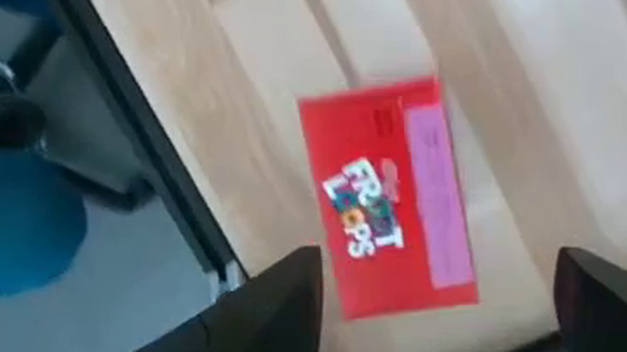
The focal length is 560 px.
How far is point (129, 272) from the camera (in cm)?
117.5
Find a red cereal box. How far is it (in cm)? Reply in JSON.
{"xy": [377, 128], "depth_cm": 16.6}
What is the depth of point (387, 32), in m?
0.280
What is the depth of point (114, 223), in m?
1.148
